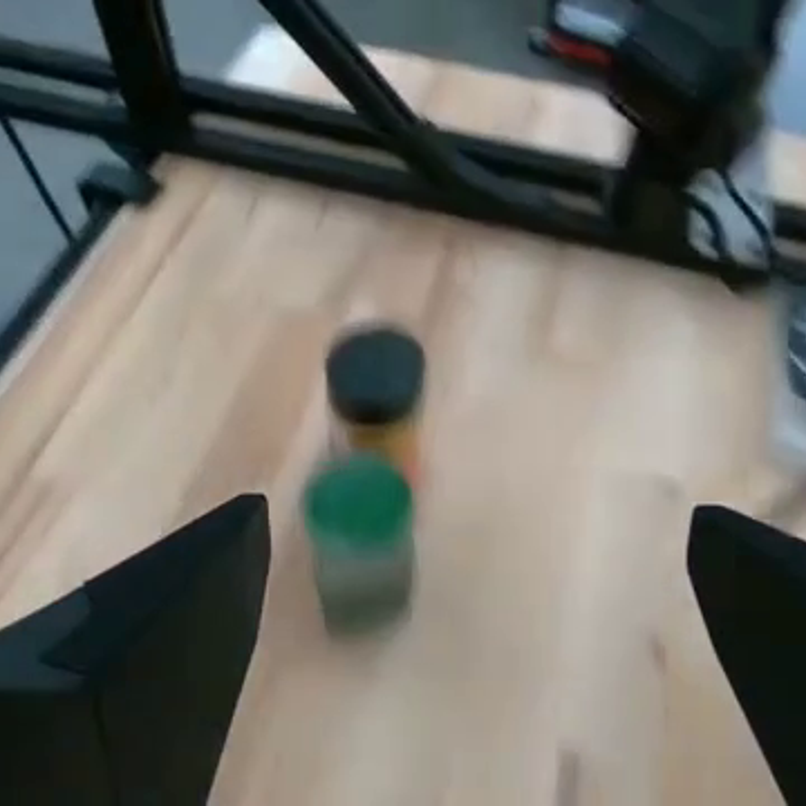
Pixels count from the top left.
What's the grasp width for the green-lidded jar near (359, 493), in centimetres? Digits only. 3.8
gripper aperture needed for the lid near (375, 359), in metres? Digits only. 0.040
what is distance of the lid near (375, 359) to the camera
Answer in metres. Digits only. 0.317
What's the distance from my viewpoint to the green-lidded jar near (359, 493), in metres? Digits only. 0.285
